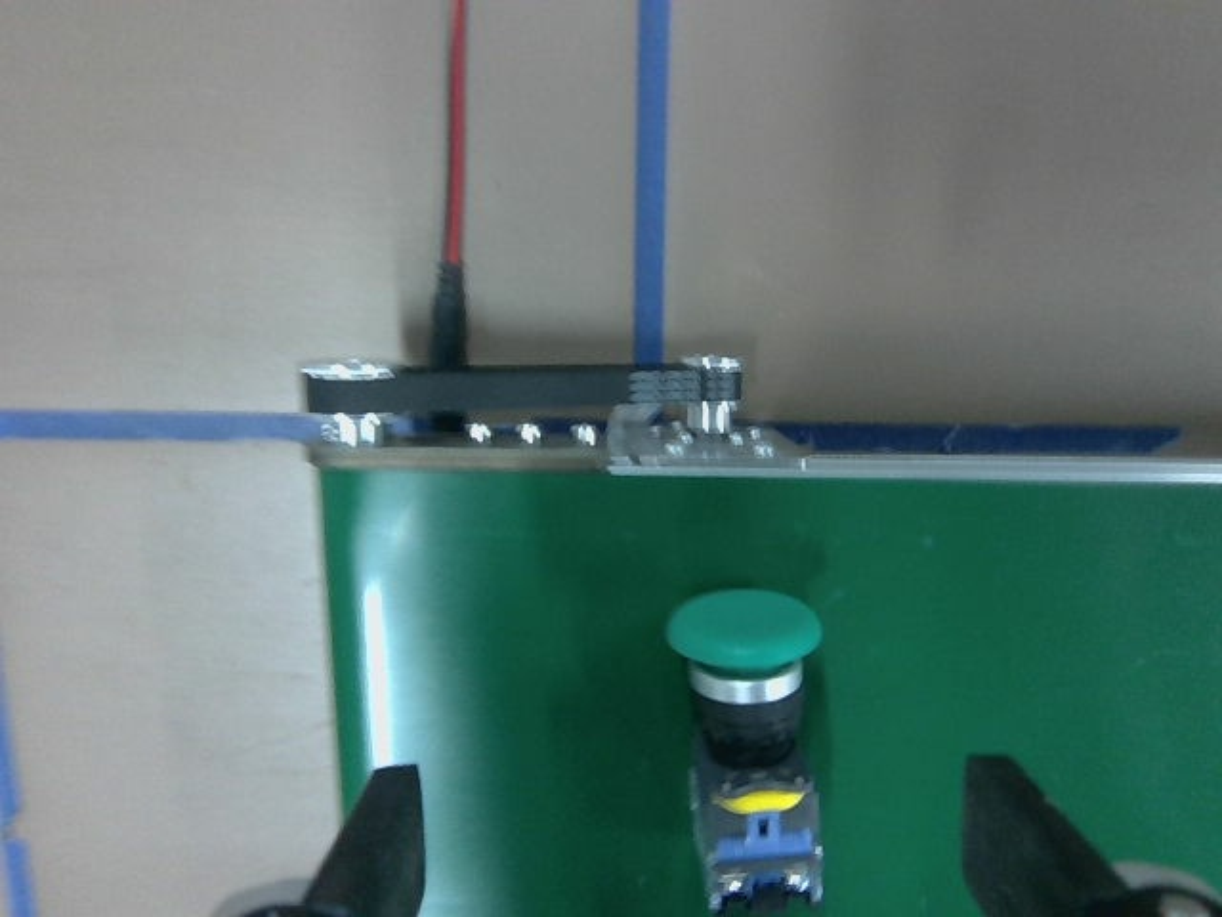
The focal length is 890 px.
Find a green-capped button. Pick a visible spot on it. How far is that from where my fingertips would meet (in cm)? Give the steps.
Where the fingertips would meet: pixel (684, 779), depth: about 16.0 cm
Green-capped button: pixel (745, 631), depth: about 24.3 cm
Forward = object depth - fingertip depth = 24.3 - 16.0 = 8.3 cm
Right of the fingertips: about 2.3 cm
Down from the fingertips: about -1.1 cm
Distance = sqrt(forward^2 + right^2 + down^2) = sqrt(8.3^2 + 2.3^2 + (-1.1)^2) = 8.7 cm
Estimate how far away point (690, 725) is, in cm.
25.4
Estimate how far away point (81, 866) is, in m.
0.34
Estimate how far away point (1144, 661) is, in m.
0.25
